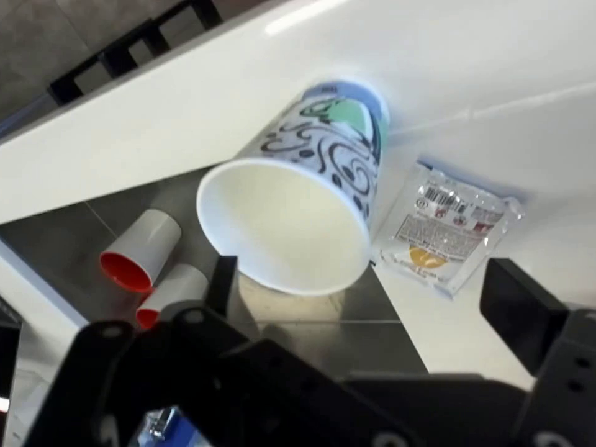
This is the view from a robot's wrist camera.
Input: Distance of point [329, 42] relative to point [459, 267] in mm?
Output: approximately 181 mm
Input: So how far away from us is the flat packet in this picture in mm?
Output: approximately 315 mm
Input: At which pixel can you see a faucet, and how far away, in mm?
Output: not in view
